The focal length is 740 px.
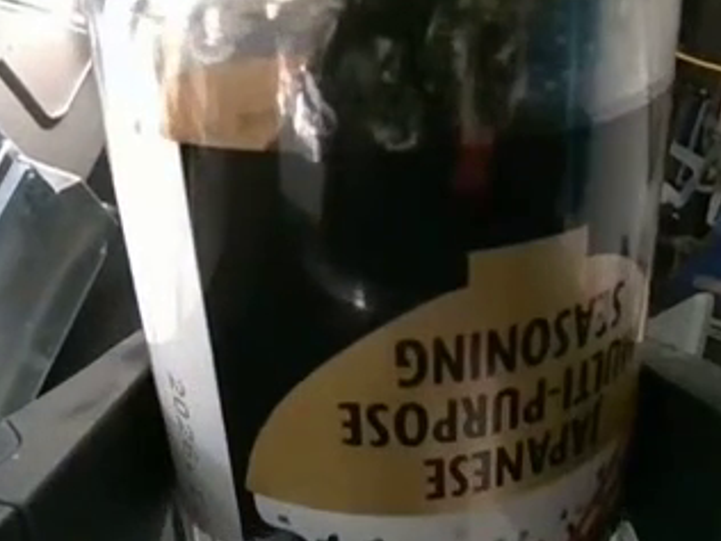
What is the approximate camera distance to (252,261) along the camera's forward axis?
0.069 meters

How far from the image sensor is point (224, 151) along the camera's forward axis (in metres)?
0.066

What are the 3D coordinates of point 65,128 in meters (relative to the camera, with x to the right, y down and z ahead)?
(-1.416, -0.677, 3.451)

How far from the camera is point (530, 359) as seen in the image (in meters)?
0.073

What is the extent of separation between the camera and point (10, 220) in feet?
8.631

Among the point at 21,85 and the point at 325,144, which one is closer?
the point at 325,144

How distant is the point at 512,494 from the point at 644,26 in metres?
0.047

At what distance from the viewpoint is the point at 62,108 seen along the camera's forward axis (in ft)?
11.102

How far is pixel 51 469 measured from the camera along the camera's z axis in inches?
2.53

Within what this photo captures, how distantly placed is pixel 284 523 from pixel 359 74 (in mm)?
47

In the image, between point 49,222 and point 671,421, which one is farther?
point 49,222

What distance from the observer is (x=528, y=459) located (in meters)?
0.076

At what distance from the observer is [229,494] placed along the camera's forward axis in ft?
0.262

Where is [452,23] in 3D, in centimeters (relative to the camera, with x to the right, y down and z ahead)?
(0.8, -2.1, 6.1)

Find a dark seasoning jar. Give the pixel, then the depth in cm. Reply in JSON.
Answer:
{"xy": [377, 206], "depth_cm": 6.5}

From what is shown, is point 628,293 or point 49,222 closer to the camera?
point 628,293

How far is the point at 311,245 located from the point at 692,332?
0.941 m

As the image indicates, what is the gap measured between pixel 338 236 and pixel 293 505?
0.030m
